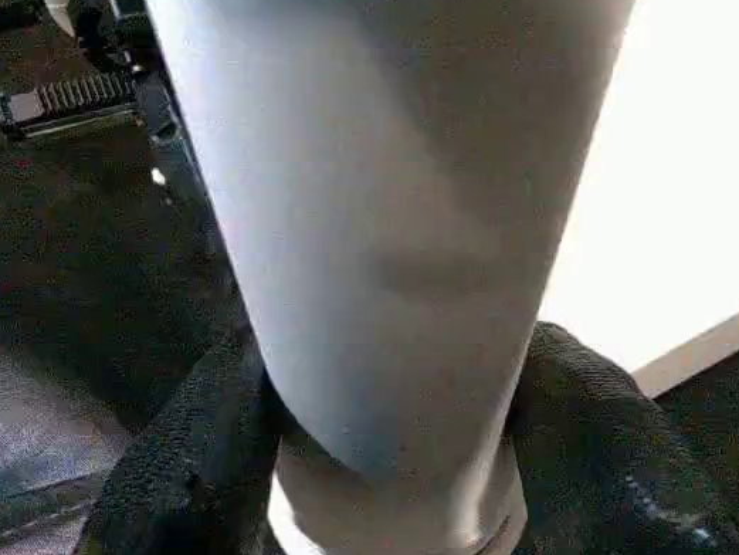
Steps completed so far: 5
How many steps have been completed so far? 5 steps
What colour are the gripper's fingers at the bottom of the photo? The gripper's fingers are black.
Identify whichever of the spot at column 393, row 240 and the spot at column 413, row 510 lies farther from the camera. spot at column 413, row 510
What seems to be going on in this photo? Gripping or handling a pale object
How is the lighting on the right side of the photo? The right side is very bright and looks washed out.
